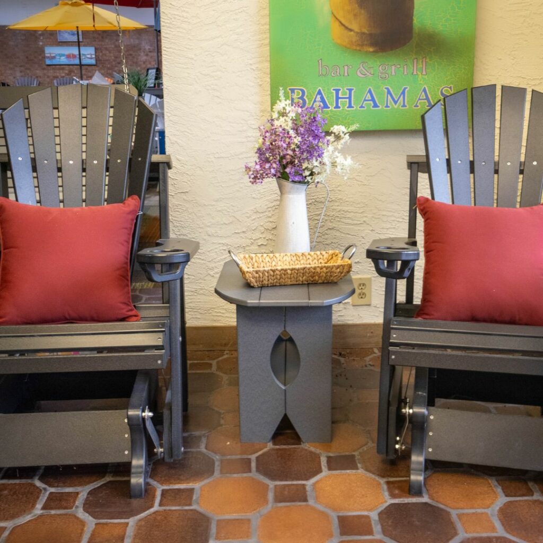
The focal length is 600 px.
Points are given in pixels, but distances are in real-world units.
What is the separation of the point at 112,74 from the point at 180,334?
34.4 ft

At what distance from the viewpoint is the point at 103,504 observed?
1585 millimetres

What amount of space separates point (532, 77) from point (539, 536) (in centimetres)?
179

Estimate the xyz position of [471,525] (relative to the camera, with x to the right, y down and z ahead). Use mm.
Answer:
(497, 631, 1480)

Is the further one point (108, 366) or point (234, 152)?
point (234, 152)

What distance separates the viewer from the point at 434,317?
5.82 ft

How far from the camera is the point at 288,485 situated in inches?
65.5

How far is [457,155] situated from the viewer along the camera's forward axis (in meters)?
2.07

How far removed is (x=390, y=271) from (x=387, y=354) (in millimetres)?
232

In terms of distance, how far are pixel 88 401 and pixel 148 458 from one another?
1.76ft

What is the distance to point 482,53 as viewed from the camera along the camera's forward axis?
2.41 meters

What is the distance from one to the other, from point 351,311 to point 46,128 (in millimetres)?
1455

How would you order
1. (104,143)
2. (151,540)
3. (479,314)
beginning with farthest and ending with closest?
(104,143)
(479,314)
(151,540)

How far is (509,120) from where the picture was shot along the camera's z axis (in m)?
2.06

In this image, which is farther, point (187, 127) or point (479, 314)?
point (187, 127)

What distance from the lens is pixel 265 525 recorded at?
149 centimetres

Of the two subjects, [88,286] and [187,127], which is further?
[187,127]

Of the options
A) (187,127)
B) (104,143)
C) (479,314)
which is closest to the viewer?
(479,314)

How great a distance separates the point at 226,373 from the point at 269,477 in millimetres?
777

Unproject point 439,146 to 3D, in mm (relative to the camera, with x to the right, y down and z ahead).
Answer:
(579, -431, 2057)

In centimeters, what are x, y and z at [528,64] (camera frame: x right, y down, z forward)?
(104, -84, 242)

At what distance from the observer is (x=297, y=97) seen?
2393 millimetres

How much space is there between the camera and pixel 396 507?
1.56m
